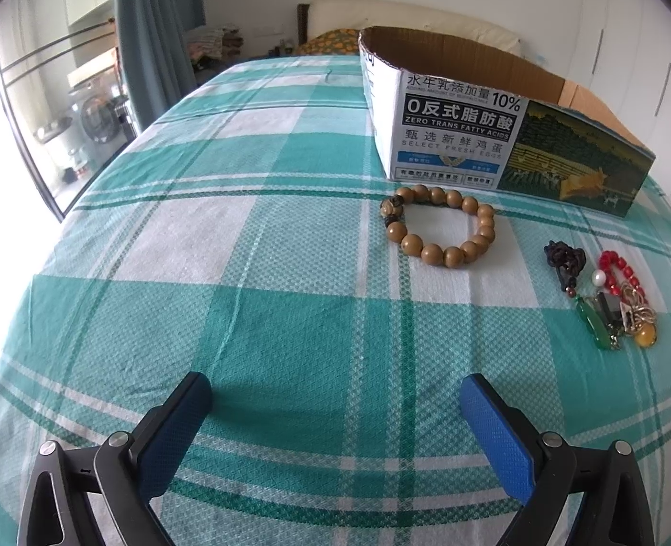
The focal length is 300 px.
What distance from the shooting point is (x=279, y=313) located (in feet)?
0.423

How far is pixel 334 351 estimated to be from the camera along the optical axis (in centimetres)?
11.8

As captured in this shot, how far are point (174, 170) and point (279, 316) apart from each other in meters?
0.177

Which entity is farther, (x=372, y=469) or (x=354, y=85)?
(x=354, y=85)

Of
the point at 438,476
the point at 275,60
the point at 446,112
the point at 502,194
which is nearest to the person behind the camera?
the point at 438,476

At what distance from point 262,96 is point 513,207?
32.5cm

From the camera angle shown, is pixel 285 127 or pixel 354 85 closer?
pixel 285 127

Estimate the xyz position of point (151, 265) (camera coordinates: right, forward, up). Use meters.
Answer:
(-0.106, 0.148, 0.006)

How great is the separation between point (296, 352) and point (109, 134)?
7.670 feet

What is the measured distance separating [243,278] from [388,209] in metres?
0.086

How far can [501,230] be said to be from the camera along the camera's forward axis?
0.551 feet

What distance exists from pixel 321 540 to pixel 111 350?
12.7 cm

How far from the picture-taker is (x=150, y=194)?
19.4 cm

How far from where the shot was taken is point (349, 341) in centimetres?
12.1

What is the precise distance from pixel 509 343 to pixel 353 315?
0.075 metres

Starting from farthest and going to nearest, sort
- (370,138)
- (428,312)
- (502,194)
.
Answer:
(370,138), (502,194), (428,312)

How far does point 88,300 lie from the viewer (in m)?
0.132

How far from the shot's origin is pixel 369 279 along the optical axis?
0.465 ft

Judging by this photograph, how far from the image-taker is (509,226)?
0.171m

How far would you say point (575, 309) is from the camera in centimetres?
13.0

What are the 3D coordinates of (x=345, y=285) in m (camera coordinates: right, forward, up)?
(0.005, 0.139, -0.006)

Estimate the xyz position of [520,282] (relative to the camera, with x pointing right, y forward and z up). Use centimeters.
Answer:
(10.3, 14.2, -0.4)

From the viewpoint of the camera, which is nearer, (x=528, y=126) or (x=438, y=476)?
(x=438, y=476)
